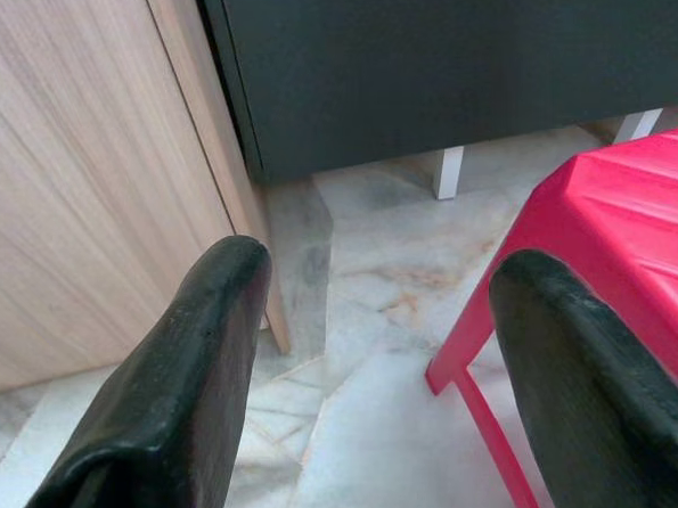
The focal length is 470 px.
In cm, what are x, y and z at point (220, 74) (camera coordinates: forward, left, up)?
(56.6, 14.4, 21.9)

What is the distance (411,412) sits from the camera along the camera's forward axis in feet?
2.315

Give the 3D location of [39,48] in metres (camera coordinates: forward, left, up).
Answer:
(0.327, 0.210, 0.144)

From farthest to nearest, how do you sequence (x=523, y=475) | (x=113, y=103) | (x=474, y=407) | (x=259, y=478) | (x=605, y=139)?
(x=605, y=139) → (x=259, y=478) → (x=474, y=407) → (x=523, y=475) → (x=113, y=103)

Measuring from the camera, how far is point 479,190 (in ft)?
3.221

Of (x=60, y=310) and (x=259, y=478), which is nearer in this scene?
(x=60, y=310)

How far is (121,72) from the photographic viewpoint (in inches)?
13.90

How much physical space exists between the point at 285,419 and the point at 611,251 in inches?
21.27

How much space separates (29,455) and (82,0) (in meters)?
0.667

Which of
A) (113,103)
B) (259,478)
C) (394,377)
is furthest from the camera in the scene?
(394,377)

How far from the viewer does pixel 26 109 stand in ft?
1.178

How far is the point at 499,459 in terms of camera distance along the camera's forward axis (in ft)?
1.833

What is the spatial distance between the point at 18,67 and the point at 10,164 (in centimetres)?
9.5

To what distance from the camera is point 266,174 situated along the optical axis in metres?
0.683

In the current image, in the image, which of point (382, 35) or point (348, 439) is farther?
point (348, 439)

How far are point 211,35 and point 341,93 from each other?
0.172 metres

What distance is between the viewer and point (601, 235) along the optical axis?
32.6 centimetres

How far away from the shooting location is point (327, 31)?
53.9cm

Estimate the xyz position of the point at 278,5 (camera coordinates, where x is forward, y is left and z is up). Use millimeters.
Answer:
(505, 66, 271)

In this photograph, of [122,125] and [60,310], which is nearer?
[122,125]

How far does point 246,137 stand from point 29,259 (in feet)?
0.954

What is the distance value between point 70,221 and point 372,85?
39.0 cm

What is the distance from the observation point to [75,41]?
329mm
